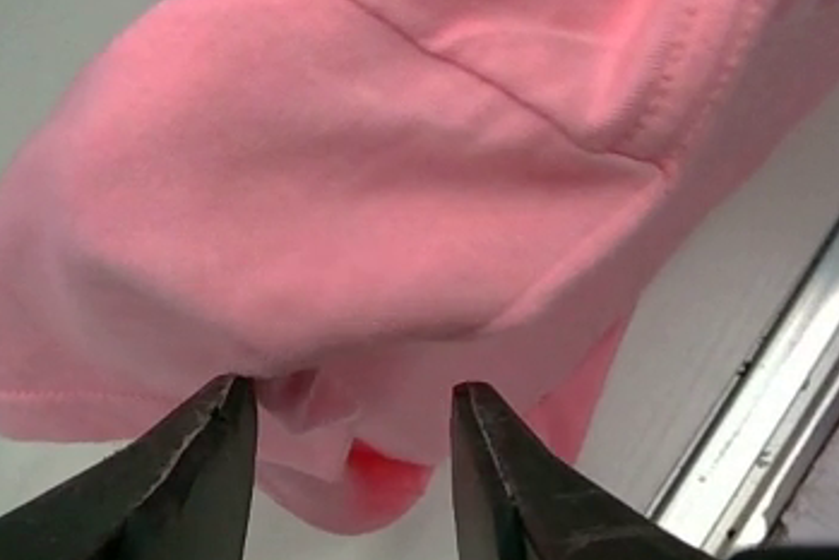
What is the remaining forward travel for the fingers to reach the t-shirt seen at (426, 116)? The fingertips would draw level with the t-shirt seen at (426, 116) after a forward move of 0.4 in.
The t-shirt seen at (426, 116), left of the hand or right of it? The t-shirt seen at (426, 116) lies to the gripper's right.
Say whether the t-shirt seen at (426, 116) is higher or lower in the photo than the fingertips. In the photo, the t-shirt seen at (426, 116) appears higher than the fingertips.
